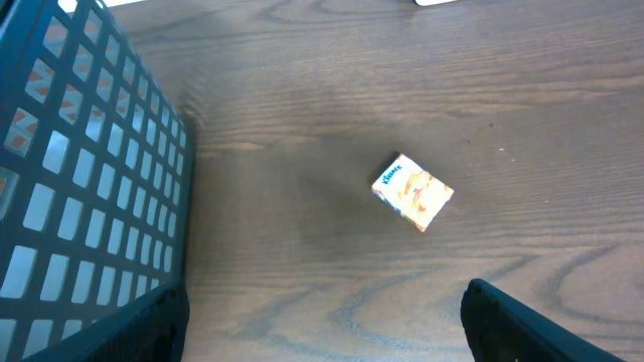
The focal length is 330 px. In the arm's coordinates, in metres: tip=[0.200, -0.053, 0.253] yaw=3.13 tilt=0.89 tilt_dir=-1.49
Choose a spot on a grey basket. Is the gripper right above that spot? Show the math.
Grey basket: at (97, 151)
Where the gripper would land: (349, 321)
Offset right in the image: about -0.177 m
Offset up in the image: about 0.108 m
Image right, in the arm's axes = (cos(yaw), sin(yaw)) = (cos(3.13), sin(3.13)) = (-1.000, 0.012)
Image up, in the arm's axes = (-sin(yaw), cos(yaw)) = (-0.012, -1.000)
Move = offset right * image right + offset up * image up = -0.177 * (-1.000, 0.012) + 0.108 * (-0.012, -1.000) = (0.176, -0.110) m
Goal = tip + move = (0.200, -0.053) + (0.176, -0.110) = (0.376, -0.163) m
Distance to move = sqrt(0.176^2 + (-0.110)^2) = 0.208 m
Lined up (within 0.02 m)? 0.208 >= 0.02, so no
